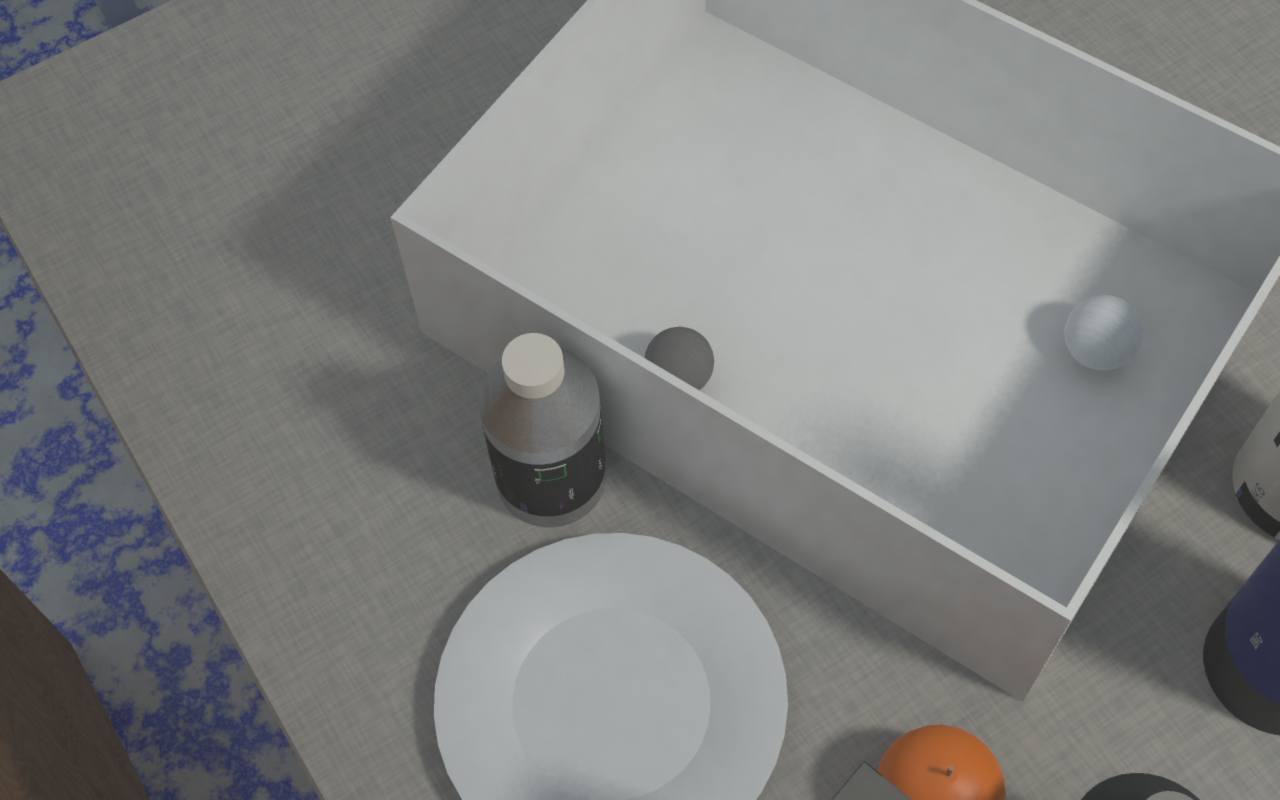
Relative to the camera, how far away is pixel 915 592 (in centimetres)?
83.7

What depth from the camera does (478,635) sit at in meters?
0.873

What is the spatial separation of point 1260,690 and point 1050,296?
266 millimetres

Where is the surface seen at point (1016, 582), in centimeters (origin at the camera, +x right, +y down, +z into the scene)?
(17.5, 8.5, 76.6)

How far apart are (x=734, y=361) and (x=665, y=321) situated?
0.048 metres

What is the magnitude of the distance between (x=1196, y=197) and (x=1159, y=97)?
0.242 ft

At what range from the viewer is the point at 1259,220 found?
924 mm

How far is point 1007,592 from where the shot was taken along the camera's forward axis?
77.3 cm

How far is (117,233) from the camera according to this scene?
1014mm

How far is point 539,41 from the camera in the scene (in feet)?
3.538

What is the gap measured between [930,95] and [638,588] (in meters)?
0.361

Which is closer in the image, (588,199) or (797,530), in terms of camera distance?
(797,530)

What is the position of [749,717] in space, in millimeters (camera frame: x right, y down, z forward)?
(56, 163, 850)

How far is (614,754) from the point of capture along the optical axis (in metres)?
0.850

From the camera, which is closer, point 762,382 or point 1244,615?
point 1244,615

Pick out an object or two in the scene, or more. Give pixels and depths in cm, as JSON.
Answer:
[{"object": "bottle", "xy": [543, 432], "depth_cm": 82.8}, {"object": "ball", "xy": [682, 355], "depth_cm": 91.7}]

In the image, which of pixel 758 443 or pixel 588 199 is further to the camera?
pixel 588 199

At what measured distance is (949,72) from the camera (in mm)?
985
